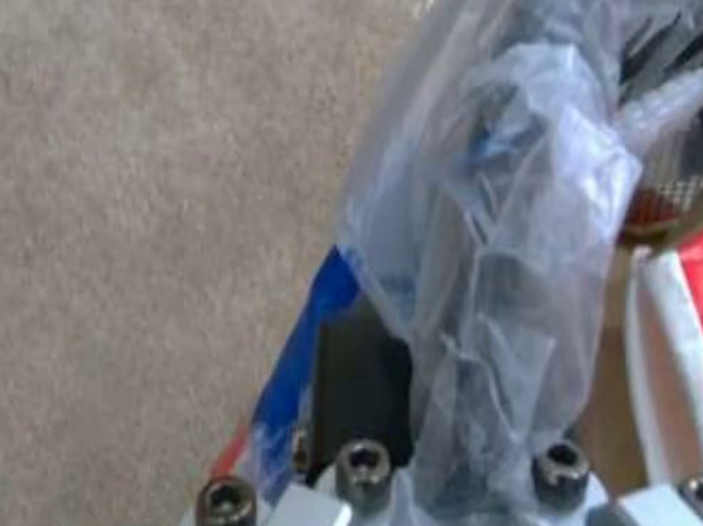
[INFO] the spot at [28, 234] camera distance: 479 mm.
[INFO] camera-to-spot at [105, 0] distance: 594 mm.
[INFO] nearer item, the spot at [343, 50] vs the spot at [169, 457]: The spot at [169, 457].
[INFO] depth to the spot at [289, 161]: 580 mm.
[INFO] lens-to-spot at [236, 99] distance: 592 mm.
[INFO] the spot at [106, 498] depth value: 418 mm.
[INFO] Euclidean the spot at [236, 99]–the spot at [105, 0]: 128 mm.
